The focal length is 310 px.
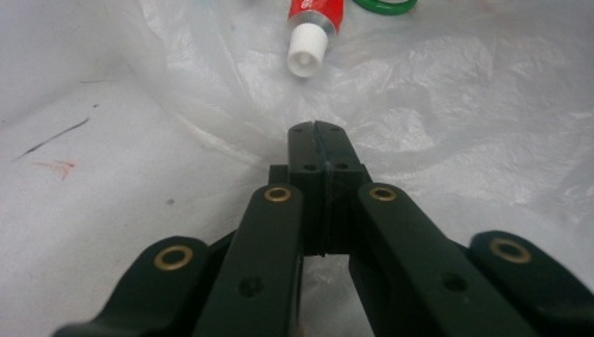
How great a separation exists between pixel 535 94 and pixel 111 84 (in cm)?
18.4

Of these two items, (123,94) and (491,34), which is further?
(491,34)

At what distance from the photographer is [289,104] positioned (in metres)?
0.120

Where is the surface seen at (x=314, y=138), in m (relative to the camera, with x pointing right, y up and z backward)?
(0.005, 0.009, -0.085)

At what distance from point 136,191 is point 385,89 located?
0.342 ft

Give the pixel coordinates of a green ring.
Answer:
(381, 4)

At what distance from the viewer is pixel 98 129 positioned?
10.6 cm

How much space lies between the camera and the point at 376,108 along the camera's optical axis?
125 millimetres

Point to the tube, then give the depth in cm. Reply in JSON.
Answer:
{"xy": [313, 27], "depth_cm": 11.9}

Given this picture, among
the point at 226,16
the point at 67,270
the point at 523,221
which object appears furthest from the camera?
the point at 226,16

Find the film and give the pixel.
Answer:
(454,90)

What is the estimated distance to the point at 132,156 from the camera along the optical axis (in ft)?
0.340

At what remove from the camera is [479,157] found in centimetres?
12.1

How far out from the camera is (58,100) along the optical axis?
109 mm

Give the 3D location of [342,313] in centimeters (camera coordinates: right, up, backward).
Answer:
(1.3, -4.3, -9.0)

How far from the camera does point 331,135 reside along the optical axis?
0.085 meters

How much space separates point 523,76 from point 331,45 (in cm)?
9.4

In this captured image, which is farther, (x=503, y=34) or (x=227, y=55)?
(x=503, y=34)

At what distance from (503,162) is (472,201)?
25mm

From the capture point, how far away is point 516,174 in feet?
0.392
